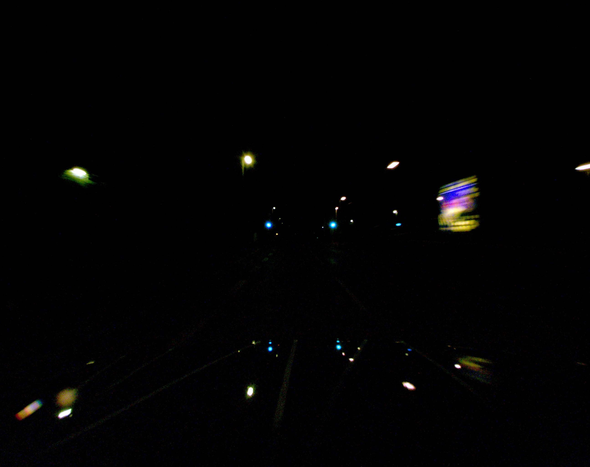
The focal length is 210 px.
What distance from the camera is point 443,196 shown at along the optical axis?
6778 millimetres

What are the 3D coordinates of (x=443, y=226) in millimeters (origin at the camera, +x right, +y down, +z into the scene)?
(4877, -320, 6842)

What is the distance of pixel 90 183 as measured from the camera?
17.1 metres

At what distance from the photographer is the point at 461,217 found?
6.11 meters

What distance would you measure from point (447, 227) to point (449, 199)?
0.88 meters

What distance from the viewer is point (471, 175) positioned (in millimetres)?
5699

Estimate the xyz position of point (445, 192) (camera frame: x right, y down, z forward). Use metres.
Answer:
(4.85, -1.39, 6.74)

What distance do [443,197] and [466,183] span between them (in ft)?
3.15

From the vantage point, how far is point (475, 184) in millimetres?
5559

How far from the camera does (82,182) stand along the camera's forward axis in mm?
16441

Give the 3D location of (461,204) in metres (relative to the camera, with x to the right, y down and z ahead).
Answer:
(4.85, -0.93, 6.09)

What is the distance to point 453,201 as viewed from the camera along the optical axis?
254 inches

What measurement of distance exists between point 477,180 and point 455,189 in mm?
773

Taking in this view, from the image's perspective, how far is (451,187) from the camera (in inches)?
255

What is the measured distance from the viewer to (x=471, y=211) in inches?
224
